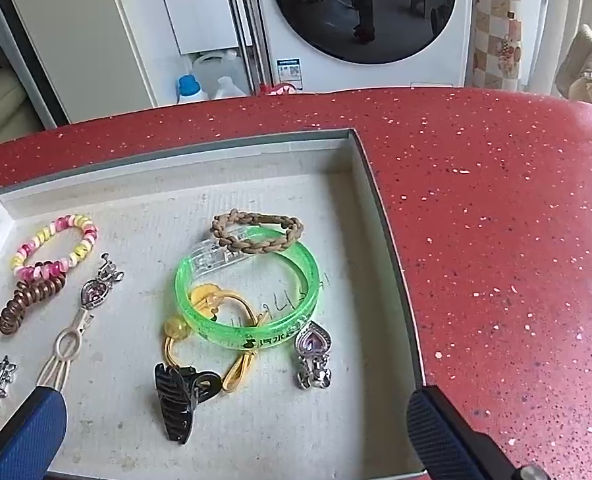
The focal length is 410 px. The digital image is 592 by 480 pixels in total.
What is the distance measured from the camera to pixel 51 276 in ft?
0.733

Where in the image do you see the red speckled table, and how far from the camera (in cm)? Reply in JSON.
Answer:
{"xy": [542, 319], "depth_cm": 20.0}

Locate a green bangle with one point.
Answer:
(245, 296)

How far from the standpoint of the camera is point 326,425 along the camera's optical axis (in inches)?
6.75

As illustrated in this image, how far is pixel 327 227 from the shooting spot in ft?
0.821

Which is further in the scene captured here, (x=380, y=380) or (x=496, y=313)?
(x=496, y=313)

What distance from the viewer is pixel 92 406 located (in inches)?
7.09

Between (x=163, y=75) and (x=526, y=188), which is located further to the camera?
(x=163, y=75)

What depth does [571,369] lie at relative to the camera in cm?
17.8

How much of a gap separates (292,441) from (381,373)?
5.3 centimetres

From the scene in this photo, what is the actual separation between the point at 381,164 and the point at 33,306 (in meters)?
0.266

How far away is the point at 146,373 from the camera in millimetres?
192

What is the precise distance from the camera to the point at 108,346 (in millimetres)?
204

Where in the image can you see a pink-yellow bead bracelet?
(54, 240)

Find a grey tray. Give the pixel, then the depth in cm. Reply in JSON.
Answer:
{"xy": [378, 221], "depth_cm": 21.5}

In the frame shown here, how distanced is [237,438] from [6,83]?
42.87 inches

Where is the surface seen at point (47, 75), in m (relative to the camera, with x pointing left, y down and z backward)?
(0.608, -0.437, -0.827)

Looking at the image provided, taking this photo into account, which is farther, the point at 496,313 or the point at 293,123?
the point at 293,123

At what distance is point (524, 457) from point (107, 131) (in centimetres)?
42.9

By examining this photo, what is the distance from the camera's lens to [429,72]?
1114 mm

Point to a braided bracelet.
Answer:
(256, 229)

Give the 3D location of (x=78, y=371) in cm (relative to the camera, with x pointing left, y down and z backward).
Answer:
(12.0, 7.3, -19.4)
